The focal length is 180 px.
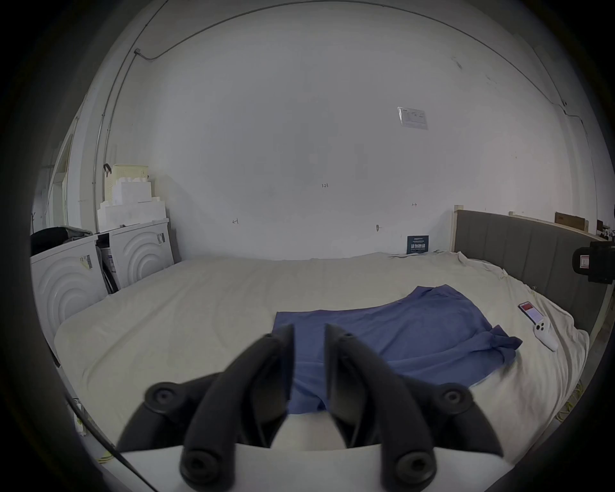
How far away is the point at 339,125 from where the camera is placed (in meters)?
1.010

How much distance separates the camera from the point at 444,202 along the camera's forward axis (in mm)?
1039

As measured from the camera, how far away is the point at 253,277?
33.74 inches

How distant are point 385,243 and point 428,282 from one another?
0.528 metres

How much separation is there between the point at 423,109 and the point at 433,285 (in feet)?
4.051

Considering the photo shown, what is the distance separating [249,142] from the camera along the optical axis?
1090 millimetres

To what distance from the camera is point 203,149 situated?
1.125m

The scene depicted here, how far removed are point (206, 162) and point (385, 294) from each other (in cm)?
143.7

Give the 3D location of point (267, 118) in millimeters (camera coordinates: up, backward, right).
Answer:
(890, -1037, -280)

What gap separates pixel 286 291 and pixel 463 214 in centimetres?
117.1

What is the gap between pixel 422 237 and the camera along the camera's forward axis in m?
1.115

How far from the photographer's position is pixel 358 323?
1.552 feet

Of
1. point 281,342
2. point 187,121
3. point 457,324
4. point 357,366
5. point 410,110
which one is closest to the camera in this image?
point 357,366

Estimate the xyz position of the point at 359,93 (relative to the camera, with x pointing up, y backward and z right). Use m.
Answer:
(1.058, -0.930, 0.351)

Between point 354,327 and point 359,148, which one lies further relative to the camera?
point 359,148

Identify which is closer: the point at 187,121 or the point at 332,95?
the point at 332,95

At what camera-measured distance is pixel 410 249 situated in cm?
114.1

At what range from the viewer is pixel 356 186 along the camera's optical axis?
1093mm

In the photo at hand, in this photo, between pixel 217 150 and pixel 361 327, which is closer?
pixel 361 327

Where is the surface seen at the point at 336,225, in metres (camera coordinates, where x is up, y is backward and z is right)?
(0.140, -1.158, 0.183)

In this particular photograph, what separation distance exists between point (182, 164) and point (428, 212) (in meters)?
1.920

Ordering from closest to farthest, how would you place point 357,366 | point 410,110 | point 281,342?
point 357,366, point 281,342, point 410,110

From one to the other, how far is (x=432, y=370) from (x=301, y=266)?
801mm
